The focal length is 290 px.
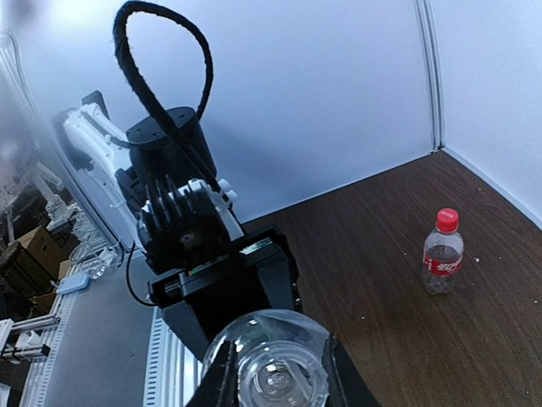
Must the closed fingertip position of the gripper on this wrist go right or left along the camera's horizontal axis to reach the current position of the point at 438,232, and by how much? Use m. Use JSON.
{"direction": "right", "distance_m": 0.224}

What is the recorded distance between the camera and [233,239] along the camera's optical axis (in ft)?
0.68

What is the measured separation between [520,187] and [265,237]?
61.6 centimetres

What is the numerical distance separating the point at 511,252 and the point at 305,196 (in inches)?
20.93

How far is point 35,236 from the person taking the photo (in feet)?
6.75

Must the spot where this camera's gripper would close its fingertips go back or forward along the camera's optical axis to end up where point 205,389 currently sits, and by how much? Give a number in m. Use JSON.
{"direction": "back", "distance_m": 0.030}

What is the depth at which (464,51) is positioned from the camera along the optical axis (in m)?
0.50

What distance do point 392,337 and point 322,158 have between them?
18.74 inches

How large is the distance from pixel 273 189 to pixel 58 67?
0.63 meters

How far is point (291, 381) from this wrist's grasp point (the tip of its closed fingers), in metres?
0.02

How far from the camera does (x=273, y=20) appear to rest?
1.756 feet

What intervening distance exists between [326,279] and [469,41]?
0.60 metres

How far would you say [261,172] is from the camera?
28.37 inches

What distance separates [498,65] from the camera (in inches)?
16.38

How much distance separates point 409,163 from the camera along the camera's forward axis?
717 mm

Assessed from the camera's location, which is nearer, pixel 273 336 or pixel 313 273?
pixel 273 336

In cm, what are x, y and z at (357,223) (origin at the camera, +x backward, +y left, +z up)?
(-60.6, -18.0, -4.7)

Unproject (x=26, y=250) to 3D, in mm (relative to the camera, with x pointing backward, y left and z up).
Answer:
(-1824, 2163, -425)

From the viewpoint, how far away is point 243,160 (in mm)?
695

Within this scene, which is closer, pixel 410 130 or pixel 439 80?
pixel 439 80

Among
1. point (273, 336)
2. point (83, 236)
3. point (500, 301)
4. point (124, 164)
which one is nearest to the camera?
point (273, 336)

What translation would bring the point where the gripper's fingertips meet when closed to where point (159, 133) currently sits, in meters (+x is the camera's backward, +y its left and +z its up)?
(-0.097, 0.084, 0.103)

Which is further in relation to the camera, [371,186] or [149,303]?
[371,186]

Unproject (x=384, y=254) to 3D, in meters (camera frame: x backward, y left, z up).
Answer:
(-0.515, -0.208, -0.101)

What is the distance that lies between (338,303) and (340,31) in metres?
0.57

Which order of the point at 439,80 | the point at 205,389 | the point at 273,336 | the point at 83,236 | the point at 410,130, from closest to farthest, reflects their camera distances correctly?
the point at 205,389 < the point at 273,336 < the point at 439,80 < the point at 410,130 < the point at 83,236

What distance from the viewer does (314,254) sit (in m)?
0.58
